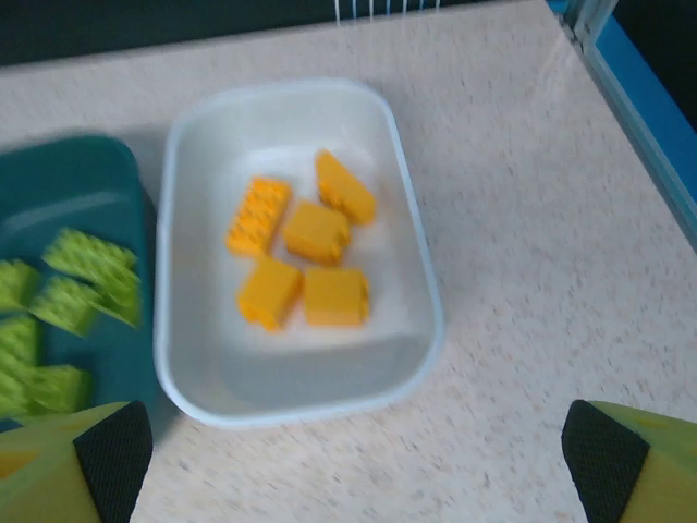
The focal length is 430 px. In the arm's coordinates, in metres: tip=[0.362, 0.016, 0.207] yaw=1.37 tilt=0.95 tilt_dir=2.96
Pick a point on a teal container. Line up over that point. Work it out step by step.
Teal container: pixel (78, 182)
Where the gripper would land: (366, 468)
Offset right in the picture ≈ -0.223 m
Offset up in the picture ≈ 0.206 m
Picture right, in the arm's axes = (cos(yaw), sin(yaw)) = (cos(1.37), sin(1.37)) = (0.199, 0.980)
Picture up, in the arm's axes = (-sin(yaw), cos(yaw)) = (-0.980, 0.199)
Move = offset right * picture right + offset up * picture up = -0.223 * (0.199, 0.980) + 0.206 * (-0.980, 0.199) = (-0.246, -0.178) m
New position = tip + move = (0.362, 0.016) + (-0.246, -0.178) = (0.116, -0.162) m
Distance to move = sqrt((-0.246)^2 + (-0.178)^2) = 0.304 m
Lined up already (within 0.02 m)? 0.304 >= 0.02, so no
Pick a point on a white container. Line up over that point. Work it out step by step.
White container: pixel (233, 375)
Where the gripper would land: (366, 468)
Offset right in the picture ≈ -0.090 m
Offset up in the picture ≈ 0.059 m
Picture right, in the arm's axes = (cos(yaw), sin(yaw)) = (cos(1.37), sin(1.37)) = (0.199, 0.980)
Picture up, in the arm's axes = (-sin(yaw), cos(yaw)) = (-0.980, 0.199)
Move = offset right * picture right + offset up * picture up = -0.090 * (0.199, 0.980) + 0.059 * (-0.980, 0.199) = (-0.076, -0.076) m
New position = tip + move = (0.362, 0.016) + (-0.076, -0.076) = (0.286, -0.060) m
Distance to move = sqrt((-0.076)^2 + (-0.076)^2) = 0.107 m
Lined up already (within 0.02 m)? 0.107 >= 0.02, so no
